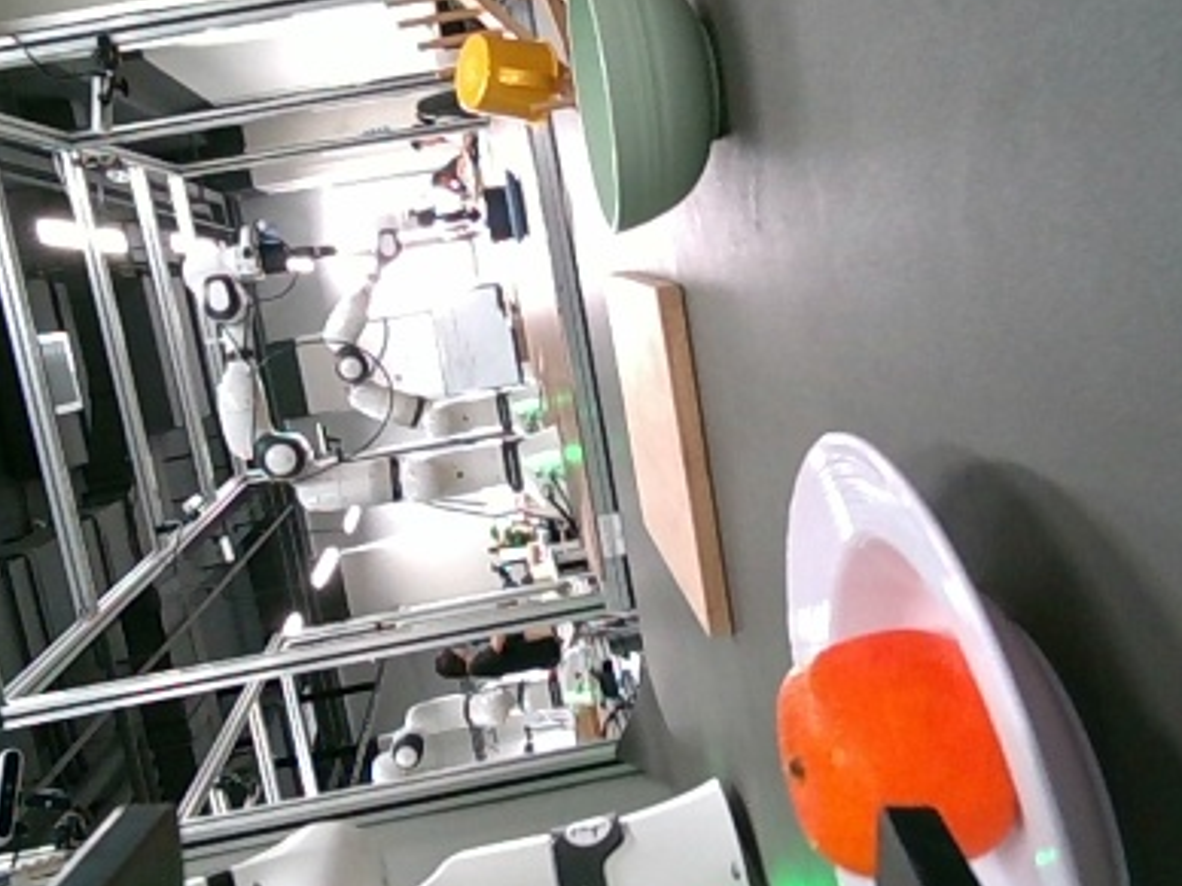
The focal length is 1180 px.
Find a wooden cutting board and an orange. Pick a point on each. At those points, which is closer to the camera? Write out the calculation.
Wooden cutting board: pixel (647, 305), depth: about 79.8 cm
Orange: pixel (884, 723), depth: about 30.7 cm
Depths: 30.7 < 79.8
Closer: orange
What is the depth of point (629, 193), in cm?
53.2
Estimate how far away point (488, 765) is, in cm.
157.2
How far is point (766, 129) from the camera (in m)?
0.48
